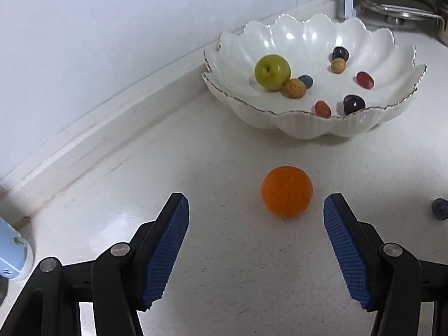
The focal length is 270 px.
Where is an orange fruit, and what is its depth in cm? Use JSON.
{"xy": [286, 186], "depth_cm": 21.4}
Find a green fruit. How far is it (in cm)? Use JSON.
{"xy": [272, 70], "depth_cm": 33.3}
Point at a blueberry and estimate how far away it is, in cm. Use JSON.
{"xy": [440, 206], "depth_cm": 19.4}
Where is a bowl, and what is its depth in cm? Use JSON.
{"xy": [306, 43], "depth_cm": 42.1}
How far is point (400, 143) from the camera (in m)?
0.275
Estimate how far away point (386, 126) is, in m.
0.299
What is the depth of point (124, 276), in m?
0.064
